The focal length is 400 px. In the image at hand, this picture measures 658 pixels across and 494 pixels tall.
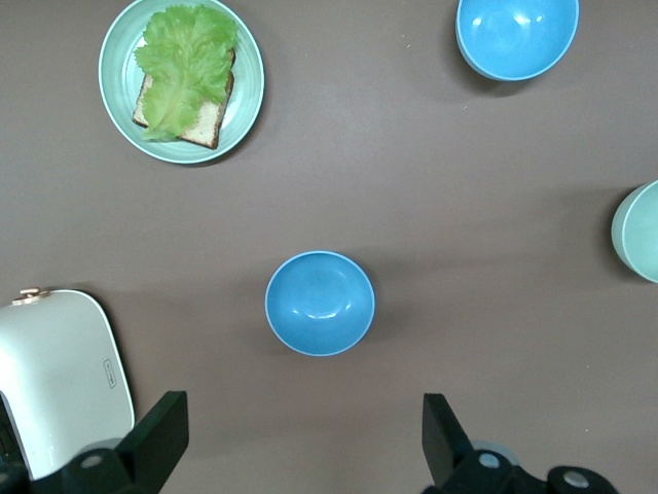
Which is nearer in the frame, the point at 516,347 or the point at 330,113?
the point at 330,113

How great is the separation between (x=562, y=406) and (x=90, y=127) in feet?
2.45

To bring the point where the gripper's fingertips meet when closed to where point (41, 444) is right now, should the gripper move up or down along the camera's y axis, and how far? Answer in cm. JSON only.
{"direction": "down", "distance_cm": 13.9}

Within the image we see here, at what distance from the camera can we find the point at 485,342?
1.804 ft

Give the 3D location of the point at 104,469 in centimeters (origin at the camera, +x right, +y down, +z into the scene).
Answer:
(-5.8, 5.5, 10.0)

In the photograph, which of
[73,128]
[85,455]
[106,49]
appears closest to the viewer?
[85,455]

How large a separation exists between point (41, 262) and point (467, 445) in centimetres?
60.5

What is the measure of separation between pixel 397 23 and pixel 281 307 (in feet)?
1.25

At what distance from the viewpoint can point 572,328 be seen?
546 mm

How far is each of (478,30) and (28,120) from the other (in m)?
0.58

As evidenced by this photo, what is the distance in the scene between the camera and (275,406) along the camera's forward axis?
1.859ft

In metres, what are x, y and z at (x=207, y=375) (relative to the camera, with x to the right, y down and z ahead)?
(-0.176, 0.174, 0.560)

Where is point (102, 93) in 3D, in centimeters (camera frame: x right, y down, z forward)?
(-27.8, -19.1, 47.7)

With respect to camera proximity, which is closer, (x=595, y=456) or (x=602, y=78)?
(x=602, y=78)

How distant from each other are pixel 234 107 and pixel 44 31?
0.25 metres

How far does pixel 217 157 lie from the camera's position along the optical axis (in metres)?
0.51

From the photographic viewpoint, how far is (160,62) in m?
0.46

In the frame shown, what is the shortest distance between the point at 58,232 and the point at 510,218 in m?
0.60

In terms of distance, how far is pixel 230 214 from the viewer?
52.4cm

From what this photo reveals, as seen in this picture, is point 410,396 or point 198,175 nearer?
point 198,175

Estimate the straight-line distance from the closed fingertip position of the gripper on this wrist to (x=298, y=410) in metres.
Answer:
0.44

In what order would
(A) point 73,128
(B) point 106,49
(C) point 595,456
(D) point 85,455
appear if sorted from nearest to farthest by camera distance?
1. (D) point 85,455
2. (B) point 106,49
3. (A) point 73,128
4. (C) point 595,456

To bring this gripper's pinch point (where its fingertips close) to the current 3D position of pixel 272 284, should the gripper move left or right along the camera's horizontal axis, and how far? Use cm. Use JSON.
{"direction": "left", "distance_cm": 6.3}

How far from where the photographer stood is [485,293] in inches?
21.23

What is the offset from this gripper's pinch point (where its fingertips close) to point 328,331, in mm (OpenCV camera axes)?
(5, 42, 355)

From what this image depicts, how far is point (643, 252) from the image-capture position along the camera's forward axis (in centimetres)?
49.8

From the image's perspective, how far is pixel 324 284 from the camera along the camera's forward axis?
1.713ft
